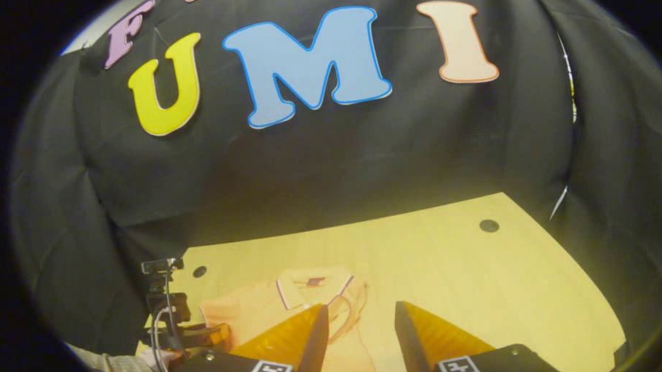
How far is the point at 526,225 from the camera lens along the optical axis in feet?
1.454

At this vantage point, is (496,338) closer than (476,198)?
Yes

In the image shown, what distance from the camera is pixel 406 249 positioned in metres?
0.520

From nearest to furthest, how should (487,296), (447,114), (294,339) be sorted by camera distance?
(294,339) → (487,296) → (447,114)

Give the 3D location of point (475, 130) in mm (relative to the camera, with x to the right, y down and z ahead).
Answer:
(395, -188, 546)

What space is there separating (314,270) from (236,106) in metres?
0.511

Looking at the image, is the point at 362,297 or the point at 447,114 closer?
the point at 362,297

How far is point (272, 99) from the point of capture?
1.781 feet

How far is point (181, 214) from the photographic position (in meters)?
0.672

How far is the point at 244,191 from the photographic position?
25.36 inches

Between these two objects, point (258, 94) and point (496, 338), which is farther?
point (258, 94)

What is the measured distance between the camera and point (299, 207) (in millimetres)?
668

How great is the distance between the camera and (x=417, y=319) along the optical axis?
0.354 ft

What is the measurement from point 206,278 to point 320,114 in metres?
0.596

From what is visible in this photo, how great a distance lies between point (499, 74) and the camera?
0.456 m

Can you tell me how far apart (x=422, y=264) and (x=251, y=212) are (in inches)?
19.82

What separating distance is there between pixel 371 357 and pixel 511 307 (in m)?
0.269

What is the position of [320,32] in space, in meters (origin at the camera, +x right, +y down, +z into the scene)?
(-0.040, -0.438, 0.467)

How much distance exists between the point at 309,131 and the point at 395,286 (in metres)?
0.459

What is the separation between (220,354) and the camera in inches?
2.55

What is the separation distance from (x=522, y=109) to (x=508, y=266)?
0.500 meters

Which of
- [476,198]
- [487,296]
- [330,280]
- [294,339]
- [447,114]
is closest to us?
[294,339]

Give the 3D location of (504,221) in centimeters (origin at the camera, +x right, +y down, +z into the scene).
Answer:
(46.0, 9.9, 49.1)
